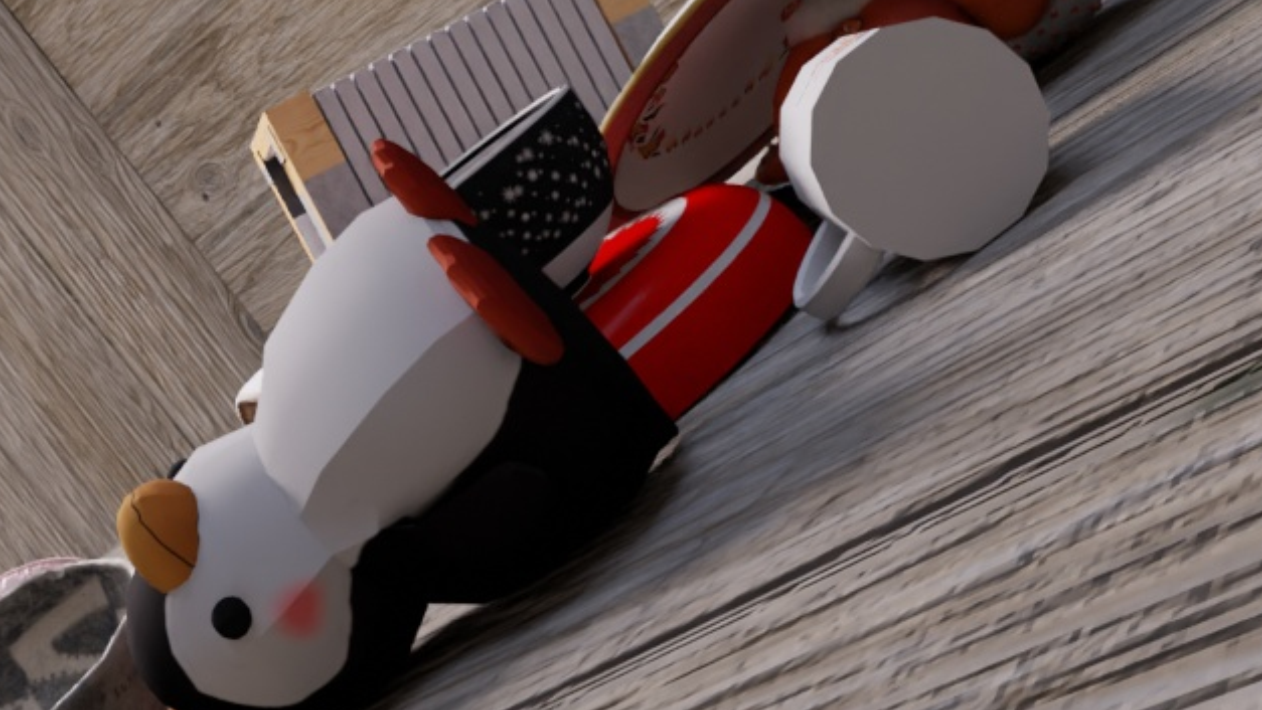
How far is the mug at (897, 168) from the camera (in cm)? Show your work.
Edges: (842, 36), (840, 315)
Real size ≈ 9.3 cm
Apparent size = √((842 - 840)² + (315 - 36)²) = 279 px
Focal length ≈ 1850 px
Distance = focal length · real size / apparent size = 1850 · 9.3 / 279 = 61.7 cm
